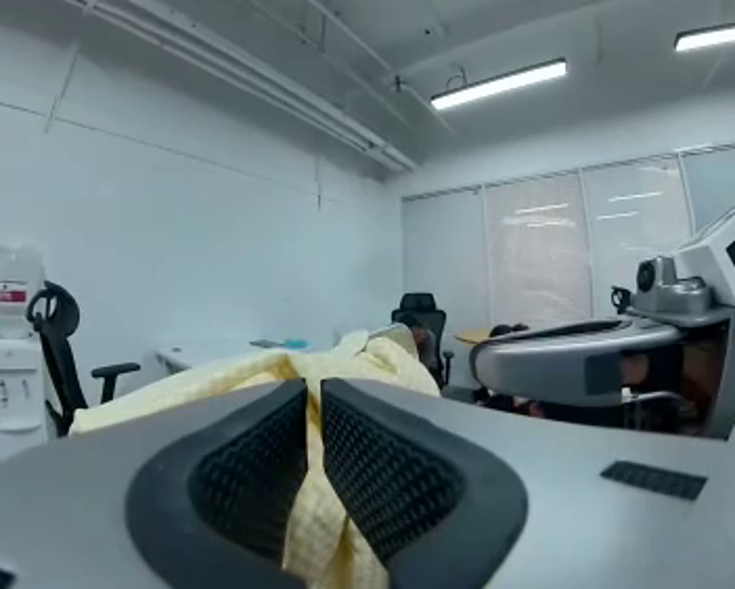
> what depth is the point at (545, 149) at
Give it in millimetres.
3015 mm
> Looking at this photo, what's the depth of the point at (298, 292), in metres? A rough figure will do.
2.83 m
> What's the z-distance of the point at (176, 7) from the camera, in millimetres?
1449 mm
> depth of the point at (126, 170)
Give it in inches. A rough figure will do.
59 in
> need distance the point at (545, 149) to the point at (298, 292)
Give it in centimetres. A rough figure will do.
296 cm
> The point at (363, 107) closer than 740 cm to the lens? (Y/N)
Y
